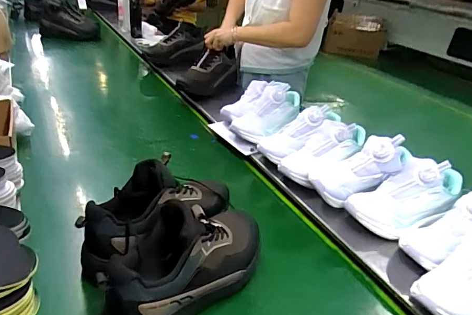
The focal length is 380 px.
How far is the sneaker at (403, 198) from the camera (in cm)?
73.8
